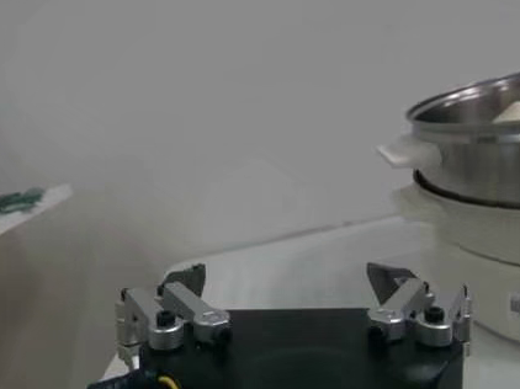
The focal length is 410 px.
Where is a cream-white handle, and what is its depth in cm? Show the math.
Pixel: (412, 154)
Edges: (380, 152), (439, 152)
Size in pixels = 439 - 380 = 59 px
True size ≈ 6.1 cm
Distance from the camera = focal length · true size / size in pixels = 410 · 6.1 / 59 = 42.4 cm
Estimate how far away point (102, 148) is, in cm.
76.0
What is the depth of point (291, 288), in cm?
59.3
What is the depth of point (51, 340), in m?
0.886
